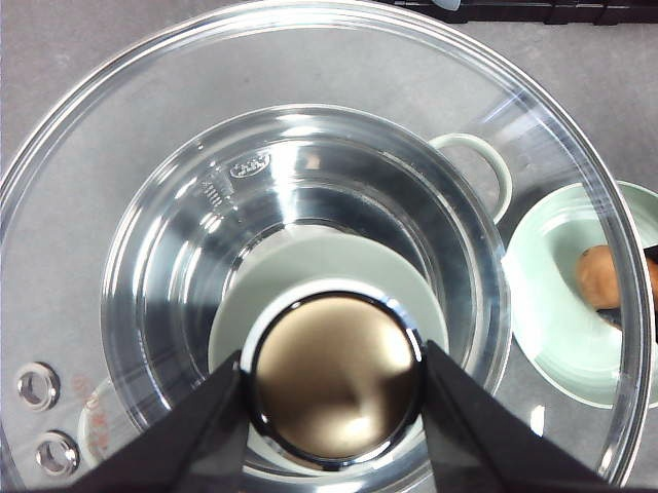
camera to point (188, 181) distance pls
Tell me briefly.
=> Point (188, 181) sits 26.7cm from the camera.
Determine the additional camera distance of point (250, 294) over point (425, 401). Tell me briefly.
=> The camera's distance to point (250, 294) is greater than its distance to point (425, 401) by 2.3cm.
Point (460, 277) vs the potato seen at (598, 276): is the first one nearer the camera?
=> yes
